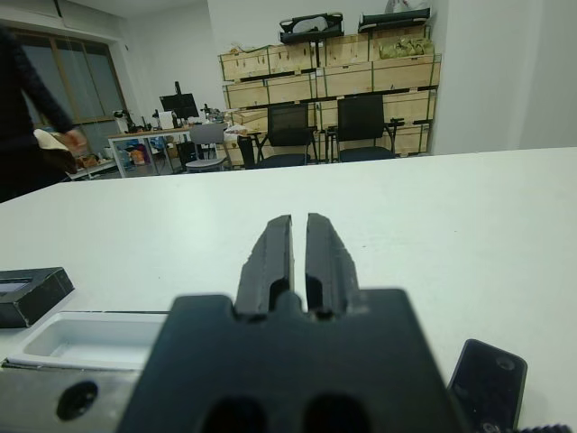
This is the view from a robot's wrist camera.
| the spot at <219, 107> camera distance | 4313 mm |
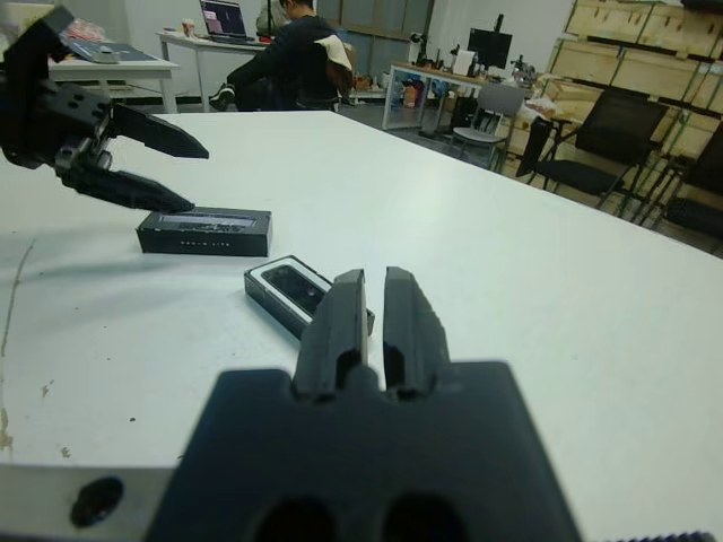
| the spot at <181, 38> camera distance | 2353 mm |
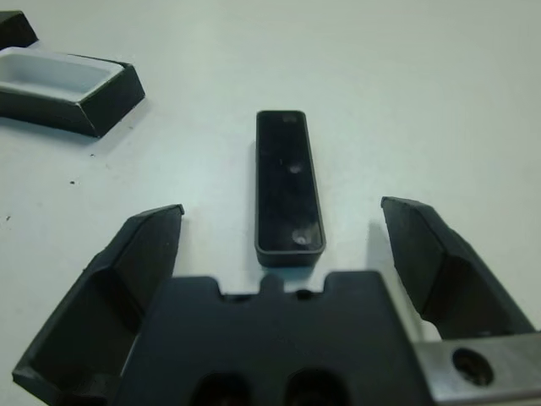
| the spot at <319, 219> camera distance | 104 mm |
